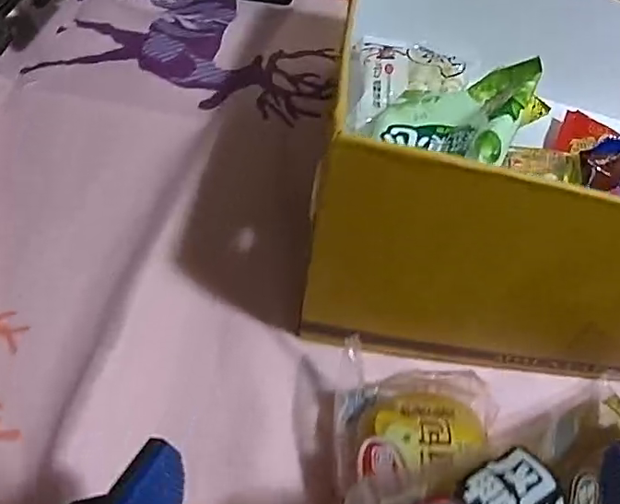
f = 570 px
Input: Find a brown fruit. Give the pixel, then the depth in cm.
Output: I can't answer that: there isn't a brown fruit in the photo.
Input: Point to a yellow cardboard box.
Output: column 573, row 274
